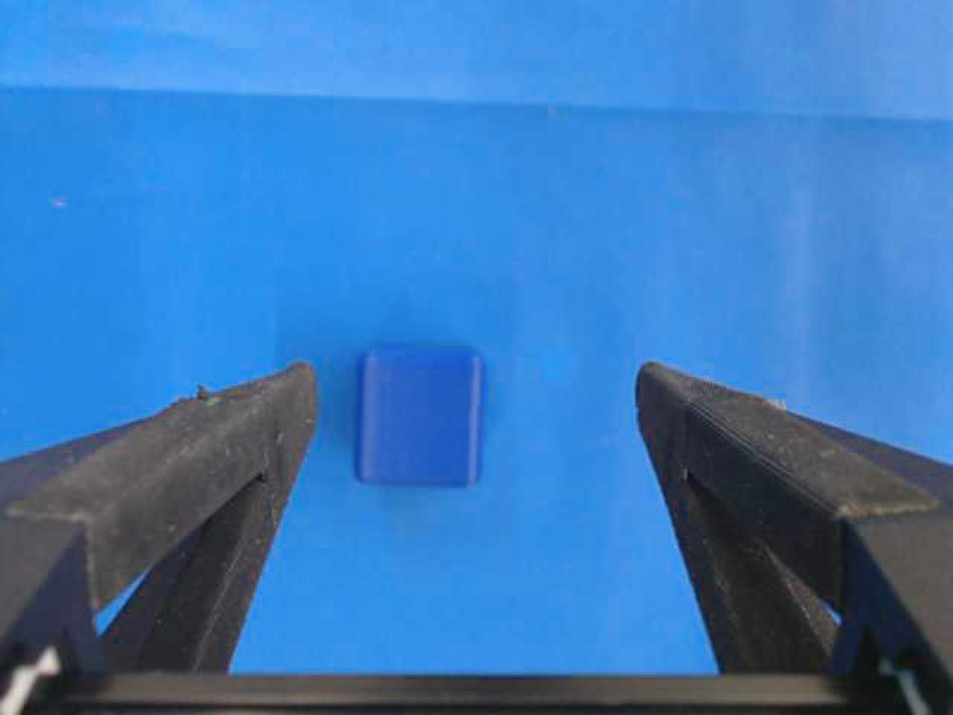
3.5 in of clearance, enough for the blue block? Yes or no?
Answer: Yes
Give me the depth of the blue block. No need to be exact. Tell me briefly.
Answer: Looks like 11 in.
